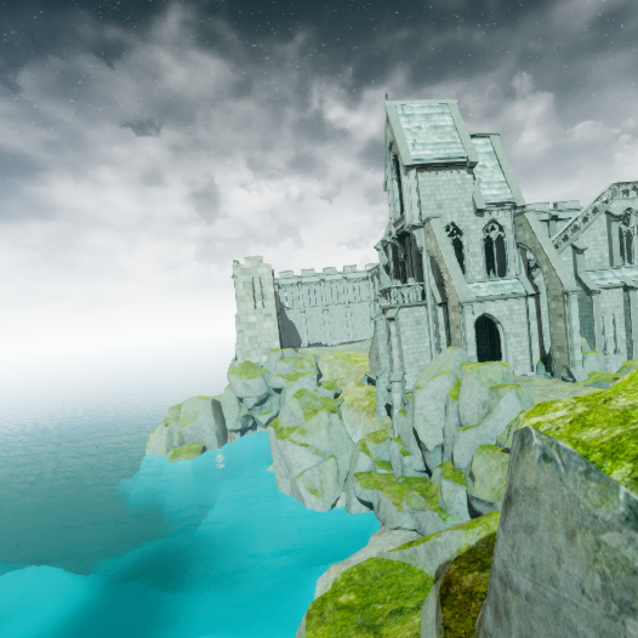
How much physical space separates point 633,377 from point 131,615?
27165 millimetres

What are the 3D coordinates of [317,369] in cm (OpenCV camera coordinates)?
(-10, 609, 4610)

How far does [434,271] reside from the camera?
27.4 m

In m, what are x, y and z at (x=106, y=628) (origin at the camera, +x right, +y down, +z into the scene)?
(-10.91, 15.99, 19.90)

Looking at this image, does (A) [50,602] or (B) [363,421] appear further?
(B) [363,421]

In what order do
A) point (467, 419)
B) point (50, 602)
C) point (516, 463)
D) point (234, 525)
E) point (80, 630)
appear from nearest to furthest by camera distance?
point (516, 463)
point (467, 419)
point (80, 630)
point (50, 602)
point (234, 525)

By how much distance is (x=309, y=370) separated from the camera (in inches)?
1798

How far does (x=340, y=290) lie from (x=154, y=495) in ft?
128

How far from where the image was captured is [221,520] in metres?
29.6

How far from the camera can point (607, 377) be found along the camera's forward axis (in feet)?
70.7

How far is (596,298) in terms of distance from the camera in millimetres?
27858

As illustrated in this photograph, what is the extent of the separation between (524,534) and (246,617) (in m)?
23.4

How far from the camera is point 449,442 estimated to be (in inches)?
781

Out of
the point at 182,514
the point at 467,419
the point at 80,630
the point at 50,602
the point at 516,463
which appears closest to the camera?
the point at 516,463

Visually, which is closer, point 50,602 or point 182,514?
point 50,602

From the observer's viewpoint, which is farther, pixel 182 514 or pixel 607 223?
pixel 182 514

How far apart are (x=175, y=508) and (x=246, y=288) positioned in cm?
2578

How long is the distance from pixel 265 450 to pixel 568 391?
30652 millimetres

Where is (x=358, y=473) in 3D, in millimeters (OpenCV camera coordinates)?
(2699, 10401, 25512)

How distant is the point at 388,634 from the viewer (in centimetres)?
507

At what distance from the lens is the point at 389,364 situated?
98.9ft

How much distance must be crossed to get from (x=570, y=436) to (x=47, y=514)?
228ft

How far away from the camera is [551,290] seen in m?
24.8
